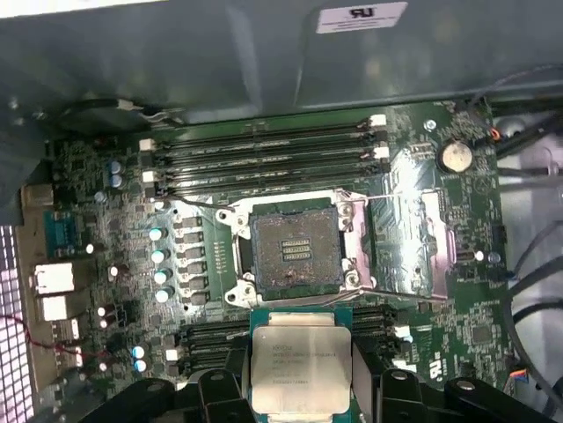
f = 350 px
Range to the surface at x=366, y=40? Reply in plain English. From where the picture was taken, the surface at x=366, y=40 is about 14.5 cm away.
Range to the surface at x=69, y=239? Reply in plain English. From where the picture was taken, the surface at x=69, y=239 is about 23.3 cm away.
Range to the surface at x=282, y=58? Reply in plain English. From where the picture was taken, the surface at x=282, y=58 is about 15.4 cm away.
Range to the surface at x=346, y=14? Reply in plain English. From where the picture was taken, the surface at x=346, y=14 is about 12.4 cm away.
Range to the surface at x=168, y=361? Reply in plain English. From where the picture was taken, the surface at x=168, y=361 is about 22.4 cm away.
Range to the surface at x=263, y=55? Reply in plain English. From where the picture was taken, the surface at x=263, y=55 is about 14.9 cm away.
